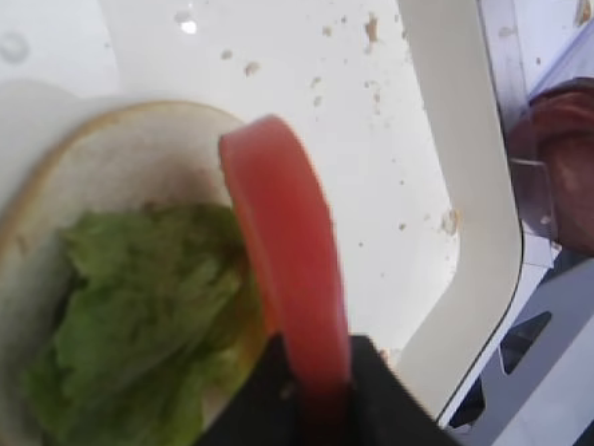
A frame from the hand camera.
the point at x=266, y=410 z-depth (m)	0.089
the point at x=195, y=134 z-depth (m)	0.151
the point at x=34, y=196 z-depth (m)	0.130
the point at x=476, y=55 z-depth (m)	0.216
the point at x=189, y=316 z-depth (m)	0.139
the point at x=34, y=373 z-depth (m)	0.116
